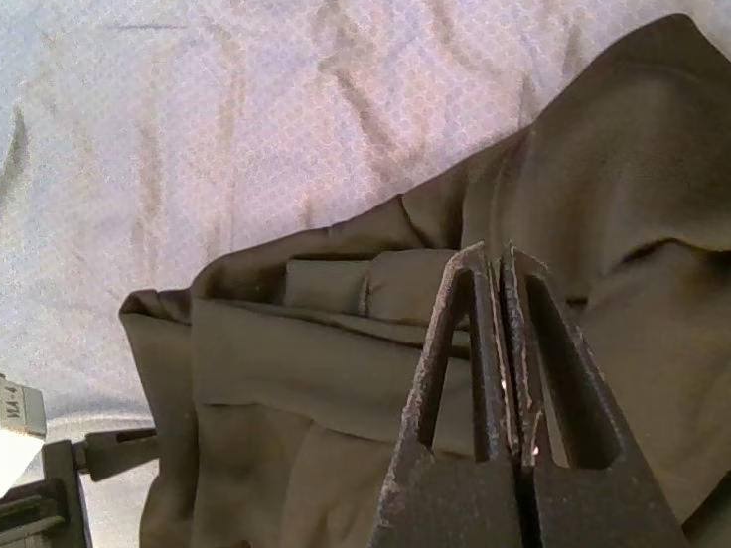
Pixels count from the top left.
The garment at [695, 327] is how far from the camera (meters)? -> 0.186 m.
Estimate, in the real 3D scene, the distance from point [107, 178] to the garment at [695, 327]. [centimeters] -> 41.6 cm.
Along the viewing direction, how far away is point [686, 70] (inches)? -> 9.2 in.
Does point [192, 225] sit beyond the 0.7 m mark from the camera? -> No.
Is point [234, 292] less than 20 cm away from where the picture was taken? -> No.
